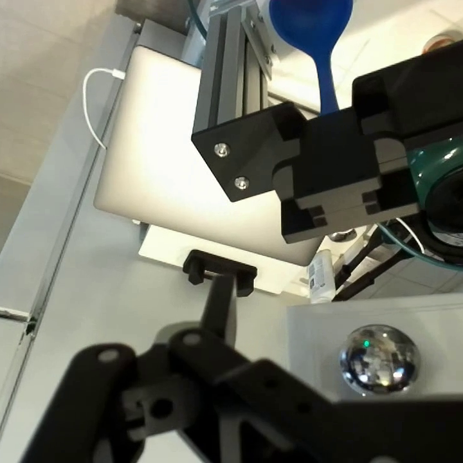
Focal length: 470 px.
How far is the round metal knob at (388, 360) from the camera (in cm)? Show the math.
Real size ≈ 3.2 cm
Edge pixels: (339, 360), (420, 360)
Size in the image = 420 − 339 = 81 px
Depth = focal length × real size / size in the image = 470 × 3.2 / 81 = 18.6 cm
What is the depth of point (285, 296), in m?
0.99
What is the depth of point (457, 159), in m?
0.62
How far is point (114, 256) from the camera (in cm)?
88.1
